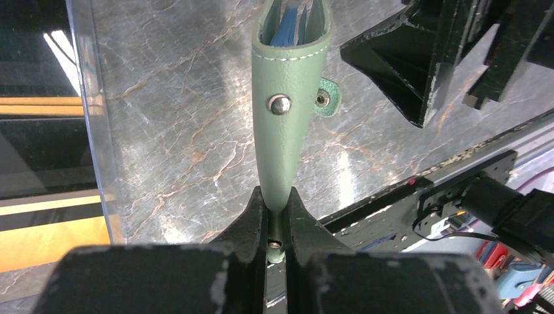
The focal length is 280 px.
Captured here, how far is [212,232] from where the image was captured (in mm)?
279

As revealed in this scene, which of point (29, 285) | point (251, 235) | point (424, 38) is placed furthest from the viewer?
point (29, 285)

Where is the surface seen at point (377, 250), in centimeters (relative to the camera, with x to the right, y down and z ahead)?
(14.2, 13.7, 41.7)

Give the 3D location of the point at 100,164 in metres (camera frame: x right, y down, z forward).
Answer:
(-0.129, 0.004, 0.200)

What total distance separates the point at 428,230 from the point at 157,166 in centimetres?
41.6

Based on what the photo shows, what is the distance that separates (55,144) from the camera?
0.18 m

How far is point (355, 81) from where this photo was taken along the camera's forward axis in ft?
0.88

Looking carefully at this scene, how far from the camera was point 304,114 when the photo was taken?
8.6 cm

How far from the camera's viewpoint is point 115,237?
0.744 feet

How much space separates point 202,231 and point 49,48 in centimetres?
18.4

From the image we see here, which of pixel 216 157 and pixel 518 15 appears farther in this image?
pixel 216 157

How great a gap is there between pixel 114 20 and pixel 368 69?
163 millimetres

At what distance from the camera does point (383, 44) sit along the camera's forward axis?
0.523ft

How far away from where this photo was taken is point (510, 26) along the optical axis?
0.11 metres

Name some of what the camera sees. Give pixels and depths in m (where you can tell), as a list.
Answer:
- clear plastic tray (88, 118)
- small sage-green folding card holder (287, 131): 0.086 m

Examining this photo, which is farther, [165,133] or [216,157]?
[216,157]

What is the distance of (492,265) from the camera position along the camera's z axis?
60.2 cm

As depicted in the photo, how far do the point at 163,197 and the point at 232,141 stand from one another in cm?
7.6
